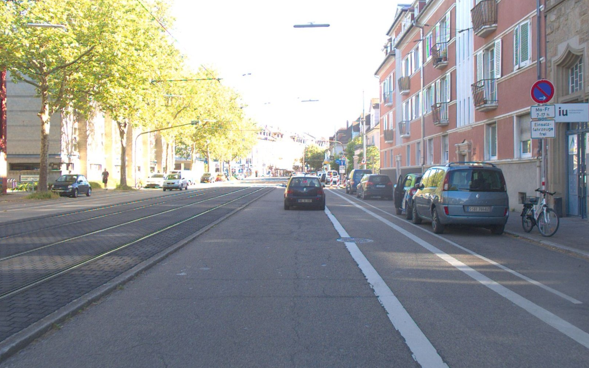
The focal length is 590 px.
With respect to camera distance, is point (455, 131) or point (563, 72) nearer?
point (563, 72)

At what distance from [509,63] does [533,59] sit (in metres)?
2.37

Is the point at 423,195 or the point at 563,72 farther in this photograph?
the point at 563,72

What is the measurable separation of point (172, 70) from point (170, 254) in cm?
5060

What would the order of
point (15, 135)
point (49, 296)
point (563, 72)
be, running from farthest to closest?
1. point (15, 135)
2. point (563, 72)
3. point (49, 296)

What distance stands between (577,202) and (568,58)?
4.23m

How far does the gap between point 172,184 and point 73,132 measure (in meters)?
10.6

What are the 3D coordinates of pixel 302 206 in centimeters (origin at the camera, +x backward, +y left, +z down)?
(-2362, -34, 84)

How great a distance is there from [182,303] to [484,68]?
21.9 meters

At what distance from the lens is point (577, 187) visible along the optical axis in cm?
1805

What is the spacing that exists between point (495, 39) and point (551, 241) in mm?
13307

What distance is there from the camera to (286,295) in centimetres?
738

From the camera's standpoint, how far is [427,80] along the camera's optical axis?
37.5 m

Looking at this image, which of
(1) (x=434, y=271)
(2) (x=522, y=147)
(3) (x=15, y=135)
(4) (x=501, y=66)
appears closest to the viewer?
(1) (x=434, y=271)

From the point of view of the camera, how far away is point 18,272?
328 inches

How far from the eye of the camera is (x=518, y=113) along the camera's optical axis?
21.6 meters

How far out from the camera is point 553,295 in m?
7.59

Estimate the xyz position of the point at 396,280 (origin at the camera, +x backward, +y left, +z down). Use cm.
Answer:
(-861, -149, 134)

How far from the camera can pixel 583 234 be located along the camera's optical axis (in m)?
14.1

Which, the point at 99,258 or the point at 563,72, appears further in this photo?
the point at 563,72

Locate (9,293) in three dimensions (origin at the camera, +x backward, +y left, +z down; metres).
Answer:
(-6.90, 3.27, 1.20)

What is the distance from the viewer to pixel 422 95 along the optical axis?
125ft

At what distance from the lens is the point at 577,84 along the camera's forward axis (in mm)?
18261
